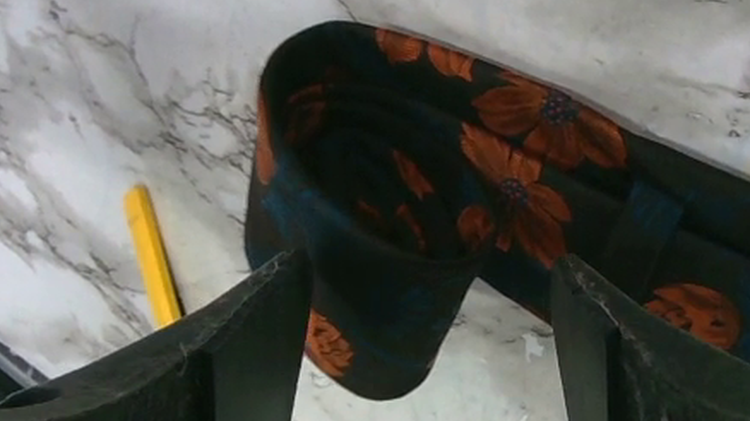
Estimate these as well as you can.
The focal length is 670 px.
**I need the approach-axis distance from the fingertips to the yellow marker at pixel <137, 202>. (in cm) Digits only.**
8.9

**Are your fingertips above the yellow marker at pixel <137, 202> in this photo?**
no

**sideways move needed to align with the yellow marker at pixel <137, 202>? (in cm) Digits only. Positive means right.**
-12.3

